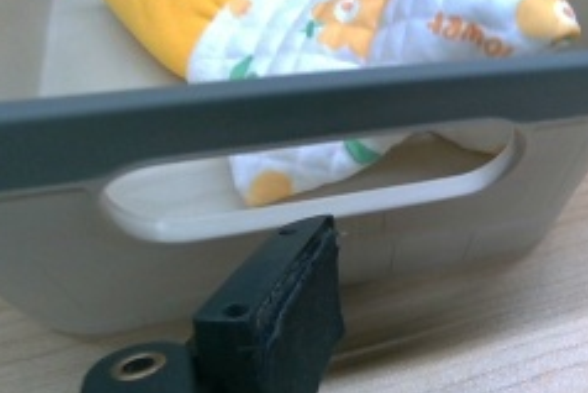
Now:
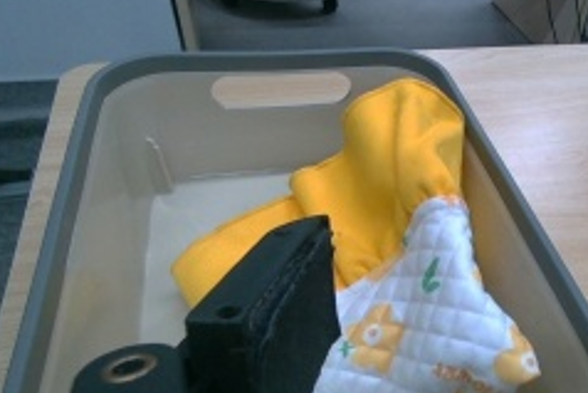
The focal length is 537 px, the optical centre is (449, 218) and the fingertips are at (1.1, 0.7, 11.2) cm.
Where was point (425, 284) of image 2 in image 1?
out of view
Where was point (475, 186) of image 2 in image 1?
out of view
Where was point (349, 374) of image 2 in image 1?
[317, 58]
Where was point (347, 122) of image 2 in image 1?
out of view
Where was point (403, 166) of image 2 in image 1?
out of view
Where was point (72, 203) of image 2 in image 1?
out of view
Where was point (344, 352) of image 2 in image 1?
[308, 32]
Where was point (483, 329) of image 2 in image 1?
out of view
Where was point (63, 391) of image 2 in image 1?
out of view
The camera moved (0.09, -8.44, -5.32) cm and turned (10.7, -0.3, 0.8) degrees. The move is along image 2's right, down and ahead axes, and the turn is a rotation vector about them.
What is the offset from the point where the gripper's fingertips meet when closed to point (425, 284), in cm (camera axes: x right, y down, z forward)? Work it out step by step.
Same point in image 1: out of view, so can't triangulate
Depth by eye ≈ 22.6 cm
Right of the camera = (x - centre x) · depth / focal length = (425 - 449) · 22.6 / 537 = -1.0 cm
Down from the camera = (y - centre y) · depth / focal length = (284 - 218) · 22.6 / 537 = 2.8 cm
From the fingertips = (right, down, depth) - fingertips = (-1.0, 2.8, 22.6) - (1.1, 0.7, 11.2) = (-2.1, 2.1, 11.4) cm
Would the fingertips close on that exact spot? no
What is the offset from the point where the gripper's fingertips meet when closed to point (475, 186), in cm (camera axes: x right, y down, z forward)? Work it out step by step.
Same point in image 1: out of view, so can't triangulate
Depth by eye ≈ 29.0 cm
Right of the camera = (x - centre x) · depth / focal length = (475 - 449) · 29.0 / 537 = 1.4 cm
Down from the camera = (y - centre y) · depth / focal length = (186 - 218) · 29.0 / 537 = -1.7 cm
From the fingertips = (right, down, depth) - fingertips = (1.4, -1.7, 29.0) - (1.1, 0.7, 11.2) = (0.3, -2.4, 17.8) cm
Would the fingertips close on that exact spot? no
